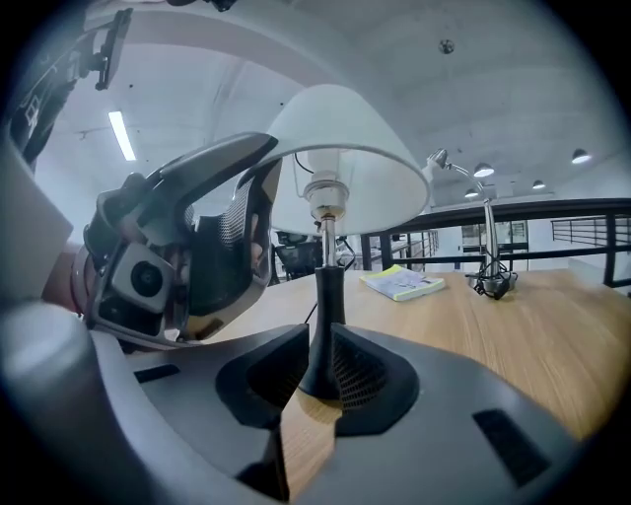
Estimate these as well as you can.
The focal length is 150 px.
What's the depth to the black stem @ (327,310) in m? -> Approximately 0.151 m
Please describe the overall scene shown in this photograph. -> The photograph is a wide-angle view of a wooden table in a spacious indoor area with a white ceiling and several lights. A lamp with a white shade stands in the center, amid grey and black gripper parts, while a book and a silver desk lamp rest farther back on the table. A dark railing runs behind the table.
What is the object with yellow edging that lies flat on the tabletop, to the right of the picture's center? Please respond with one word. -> Book
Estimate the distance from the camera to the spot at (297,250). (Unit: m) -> Approximately 1.419 m
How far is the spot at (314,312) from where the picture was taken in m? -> Approximately 0.363 m
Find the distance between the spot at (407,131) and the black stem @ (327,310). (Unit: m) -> Approximately 4.341 m
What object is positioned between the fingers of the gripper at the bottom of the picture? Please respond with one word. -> Lamp
